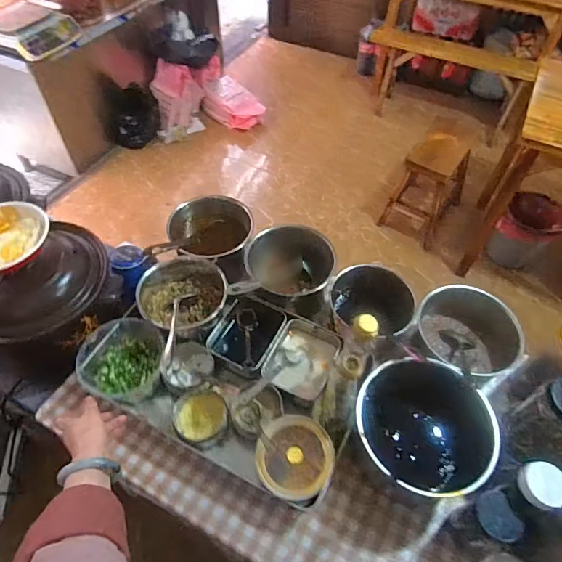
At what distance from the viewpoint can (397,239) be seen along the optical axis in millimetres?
1917

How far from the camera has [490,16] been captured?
6.723 feet

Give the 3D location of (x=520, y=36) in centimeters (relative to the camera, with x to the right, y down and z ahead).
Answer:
(117.0, -119.3, 200.7)

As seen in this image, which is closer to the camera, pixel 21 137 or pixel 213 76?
pixel 21 137

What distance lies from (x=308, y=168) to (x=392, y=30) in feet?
3.090

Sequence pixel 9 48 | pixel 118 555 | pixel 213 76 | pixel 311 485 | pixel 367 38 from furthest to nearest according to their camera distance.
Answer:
pixel 367 38 → pixel 213 76 → pixel 9 48 → pixel 311 485 → pixel 118 555

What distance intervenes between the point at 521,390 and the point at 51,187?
2146 millimetres

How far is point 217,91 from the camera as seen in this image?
217.6cm

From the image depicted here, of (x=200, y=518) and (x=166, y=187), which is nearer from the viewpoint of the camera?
(x=200, y=518)

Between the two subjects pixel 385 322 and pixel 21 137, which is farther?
pixel 21 137

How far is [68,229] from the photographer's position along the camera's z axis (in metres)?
0.759

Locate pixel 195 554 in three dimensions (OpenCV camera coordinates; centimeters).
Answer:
(-22.1, 70.8, 111.4)

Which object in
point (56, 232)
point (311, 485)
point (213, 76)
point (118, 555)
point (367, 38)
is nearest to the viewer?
point (118, 555)

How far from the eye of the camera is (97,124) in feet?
6.596

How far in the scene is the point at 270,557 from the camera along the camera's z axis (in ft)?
1.979

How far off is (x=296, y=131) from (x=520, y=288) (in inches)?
51.49

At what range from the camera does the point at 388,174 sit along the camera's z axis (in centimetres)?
226.9

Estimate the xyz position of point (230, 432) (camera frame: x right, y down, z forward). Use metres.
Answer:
(-0.083, 0.247, 0.697)

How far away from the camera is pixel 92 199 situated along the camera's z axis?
1.865 m

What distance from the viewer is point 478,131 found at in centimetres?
230.7

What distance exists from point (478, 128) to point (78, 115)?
2066 millimetres

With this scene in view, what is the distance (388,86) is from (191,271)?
1903mm

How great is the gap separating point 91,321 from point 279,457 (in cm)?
39.4
